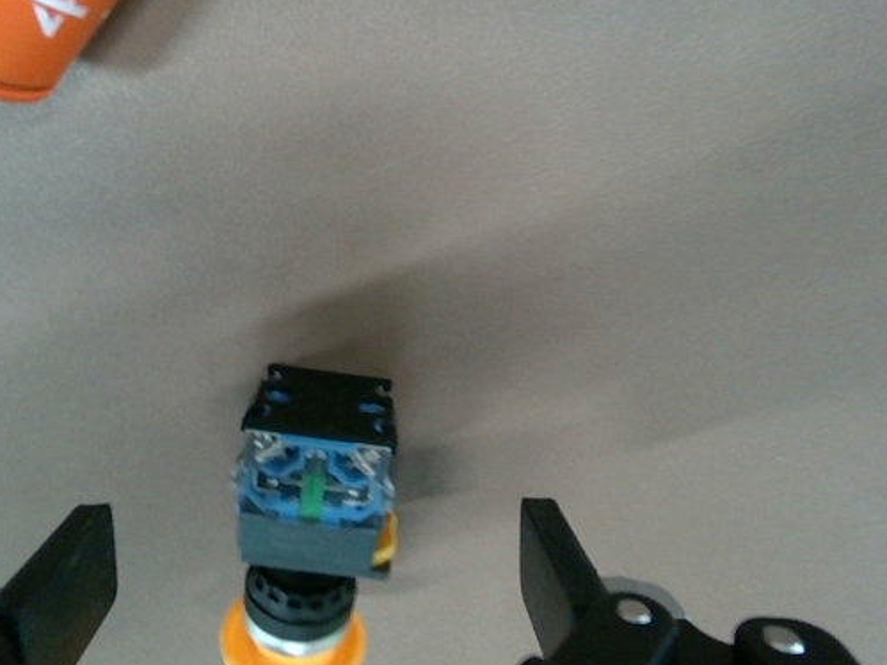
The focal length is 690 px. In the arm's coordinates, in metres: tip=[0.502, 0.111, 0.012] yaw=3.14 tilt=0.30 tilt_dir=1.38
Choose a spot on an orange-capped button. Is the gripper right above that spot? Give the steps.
Orange-capped button: at (315, 473)
Going straight down, the gripper lands at: (321, 517)
Error right in the image ≈ 0.000 m
Error up in the image ≈ 0.016 m
Image right, in the arm's axes = (cos(yaw), sin(yaw)) = (cos(3.14), sin(3.14)) = (-1.000, 0.002)
Image up, in the arm's axes = (-sin(yaw), cos(yaw)) = (-0.002, -1.000)
Move = error right · image right + error up · image up = 0.000 · (-1.000, 0.002) + 0.016 · (-0.002, -1.000) = (0.000, -0.016) m
Target = tip + move = (0.502, 0.111) + (0.000, -0.016) = (0.502, 0.095) m
Distance to move = √(0.000² + (-0.016)²) = 0.016 m
Lined up (within 0.02 m)? 0.016 < 0.02, so yes
